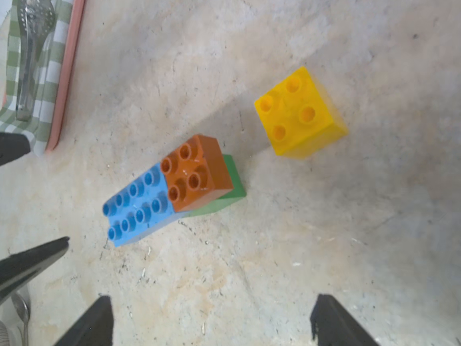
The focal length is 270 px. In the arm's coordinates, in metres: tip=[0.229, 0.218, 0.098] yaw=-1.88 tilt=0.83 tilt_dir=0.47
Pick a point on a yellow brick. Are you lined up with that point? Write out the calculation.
Yellow brick: at (300, 118)
Spot straight below the gripper: (306, 249)
Offset right in the image ≈ 0.013 m (as if seen from straight overhead; perspective puts the point's pixel left of the landing spot)
Offset up in the image ≈ 0.066 m
Image right, in the arm's axes = (cos(yaw), sin(yaw)) = (cos(-1.88), sin(-1.88)) = (-0.304, -0.953)
Image up, in the arm's axes = (-sin(yaw), cos(yaw)) = (0.953, -0.304)
Move = offset right × image right + offset up × image up = 0.013 × (-0.304, -0.953) + 0.066 × (0.953, -0.304) = (0.059, -0.032) m
Target = tip + move = (0.229, 0.218) + (0.059, -0.032) = (0.288, 0.186) m
Length of the move = √(0.059² + (-0.032)²) = 0.067 m
Lined up (within 0.02 m)? 0.067 ≥ 0.02, so no
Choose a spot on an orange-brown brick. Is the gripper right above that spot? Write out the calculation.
Orange-brown brick: at (194, 168)
Spot straight below the gripper: (306, 249)
Offset right in the image ≈ -0.040 m
Offset up in the image ≈ 0.044 m
Image right, in the arm's axes = (cos(yaw), sin(yaw)) = (cos(-1.88), sin(-1.88)) = (-0.304, -0.953)
Image up, in the arm's axes = (-sin(yaw), cos(yaw)) = (0.953, -0.304)
Move = offset right × image right + offset up × image up = -0.040 × (-0.304, -0.953) + 0.044 × (0.953, -0.304) = (0.054, 0.025) m
Target = tip + move = (0.229, 0.218) + (0.054, 0.025) = (0.283, 0.243) m
Length of the move = √(0.054² + 0.025²) = 0.060 m
Lined up (within 0.02 m)? 0.060 ≥ 0.02, so no
